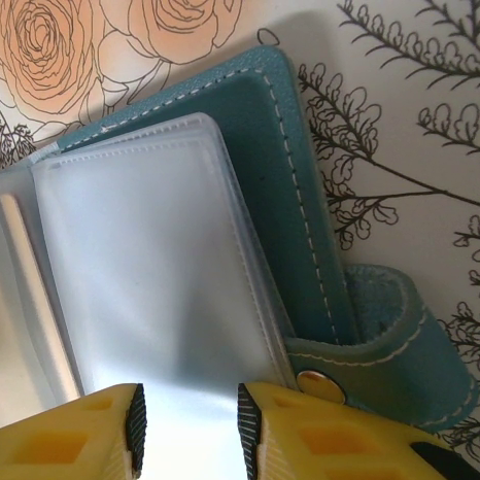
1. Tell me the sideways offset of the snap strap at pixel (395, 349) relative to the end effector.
0.033 m right.
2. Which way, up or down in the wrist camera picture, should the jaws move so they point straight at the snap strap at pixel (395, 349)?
Up.
